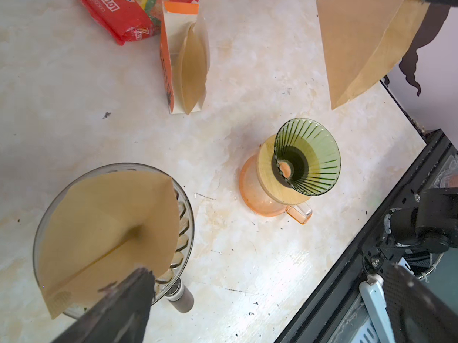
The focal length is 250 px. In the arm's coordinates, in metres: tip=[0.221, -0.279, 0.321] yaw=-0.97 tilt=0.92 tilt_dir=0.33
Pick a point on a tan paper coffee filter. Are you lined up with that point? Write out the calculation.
Tan paper coffee filter: pixel (372, 9)
Where the gripper would land if it went straight down: (194, 264)
Error right in the picture: about 0.078 m
Error up in the picture: about 0.158 m
Picture right, in the arm's axes = (cos(yaw), sin(yaw)) = (cos(-0.97), sin(-0.97)) = (0.565, -0.825)
Picture up, in the arm's axes = (-sin(yaw), cos(yaw)) = (0.825, 0.565)
Move = error right * picture right + error up * picture up = 0.078 * (0.565, -0.825) + 0.158 * (0.825, 0.565) = (0.174, 0.025) m
Goal = tip + move = (0.221, -0.279) + (0.174, 0.025) = (0.395, -0.254) m
Distance to move = sqrt(0.174^2 + 0.025^2) = 0.176 m
Lined up (within 0.02 m)? 0.176 >= 0.02, so no
